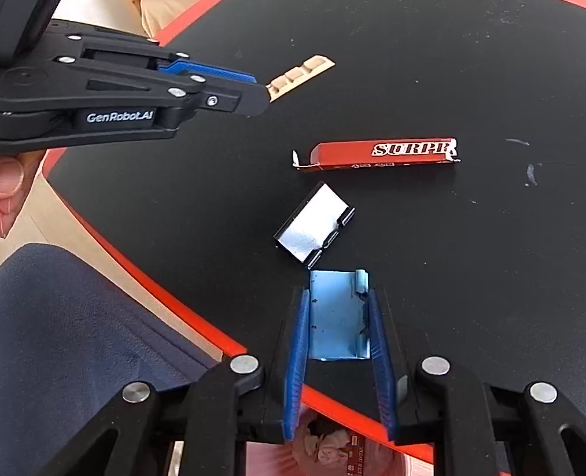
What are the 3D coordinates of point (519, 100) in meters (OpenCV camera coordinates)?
(0.155, -0.094, 0.197)

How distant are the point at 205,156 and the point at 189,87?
0.346ft

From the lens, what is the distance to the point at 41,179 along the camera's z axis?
3.736ft

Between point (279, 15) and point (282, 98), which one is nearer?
point (282, 98)

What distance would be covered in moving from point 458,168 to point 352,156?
63 millimetres

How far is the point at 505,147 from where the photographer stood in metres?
0.184

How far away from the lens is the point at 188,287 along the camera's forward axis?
19.8 centimetres

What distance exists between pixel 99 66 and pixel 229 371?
0.124m

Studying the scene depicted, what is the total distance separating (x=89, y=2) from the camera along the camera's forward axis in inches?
39.85

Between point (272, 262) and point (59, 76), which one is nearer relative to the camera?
point (59, 76)

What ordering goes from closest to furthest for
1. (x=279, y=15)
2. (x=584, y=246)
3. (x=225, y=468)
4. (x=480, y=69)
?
(x=225, y=468) → (x=584, y=246) → (x=480, y=69) → (x=279, y=15)

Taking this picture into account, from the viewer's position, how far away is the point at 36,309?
0.669ft

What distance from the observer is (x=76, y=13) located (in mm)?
996

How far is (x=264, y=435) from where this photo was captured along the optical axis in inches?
2.73

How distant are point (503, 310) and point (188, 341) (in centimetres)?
35.0

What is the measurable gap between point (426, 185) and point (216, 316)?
0.136 metres

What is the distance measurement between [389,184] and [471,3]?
242mm

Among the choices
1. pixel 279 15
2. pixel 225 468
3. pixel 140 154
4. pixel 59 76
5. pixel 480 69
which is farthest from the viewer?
pixel 279 15

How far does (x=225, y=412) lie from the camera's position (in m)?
0.067

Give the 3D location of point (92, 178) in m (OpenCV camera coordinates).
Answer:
(-0.175, -0.047, 0.272)

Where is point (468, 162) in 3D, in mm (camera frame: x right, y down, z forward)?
(102, -44, 187)

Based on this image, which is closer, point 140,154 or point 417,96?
point 417,96

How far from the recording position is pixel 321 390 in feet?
0.506
